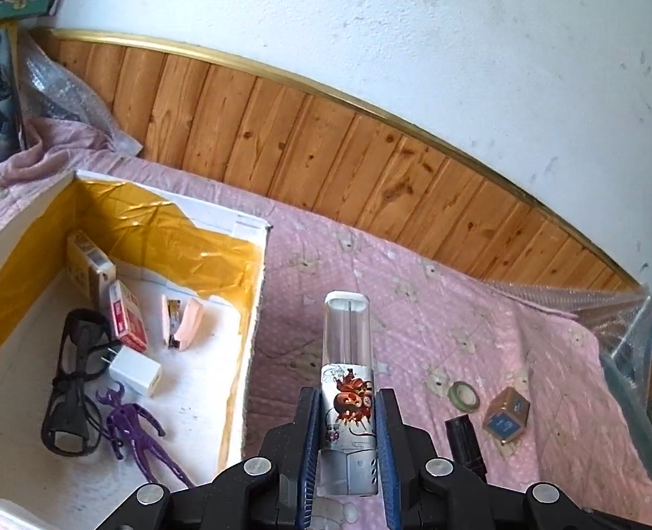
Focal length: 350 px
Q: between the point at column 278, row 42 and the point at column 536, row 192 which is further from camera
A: the point at column 536, row 192
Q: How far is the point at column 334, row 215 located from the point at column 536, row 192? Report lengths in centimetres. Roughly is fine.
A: 43 centimetres
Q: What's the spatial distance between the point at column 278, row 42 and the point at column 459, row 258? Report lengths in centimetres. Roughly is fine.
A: 56 centimetres
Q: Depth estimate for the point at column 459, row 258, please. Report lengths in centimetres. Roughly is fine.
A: 73 centimetres
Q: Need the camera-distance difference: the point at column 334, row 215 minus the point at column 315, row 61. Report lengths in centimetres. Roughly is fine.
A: 15 centimetres
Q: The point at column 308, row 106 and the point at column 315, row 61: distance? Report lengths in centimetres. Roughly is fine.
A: 8 centimetres
